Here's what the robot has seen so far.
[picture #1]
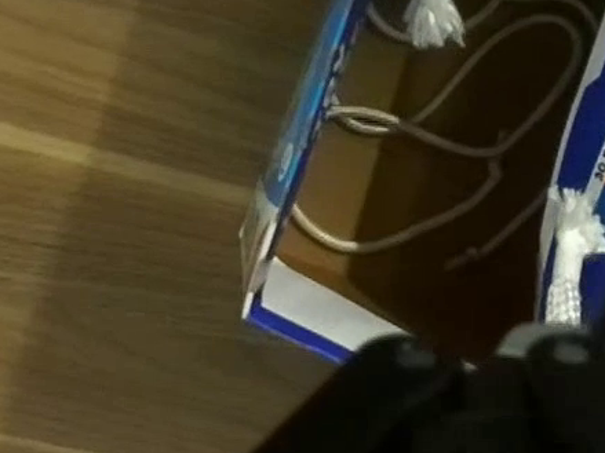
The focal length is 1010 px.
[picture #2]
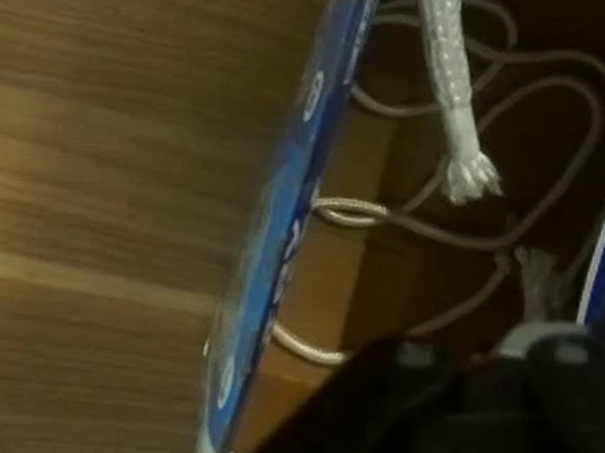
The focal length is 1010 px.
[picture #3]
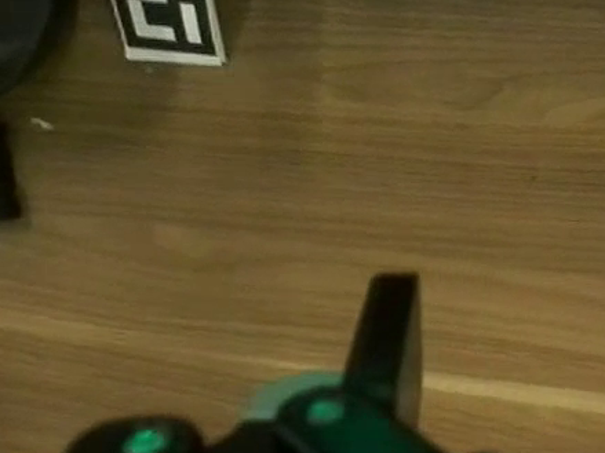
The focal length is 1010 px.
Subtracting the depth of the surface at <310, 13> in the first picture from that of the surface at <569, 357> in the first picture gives -451mm.
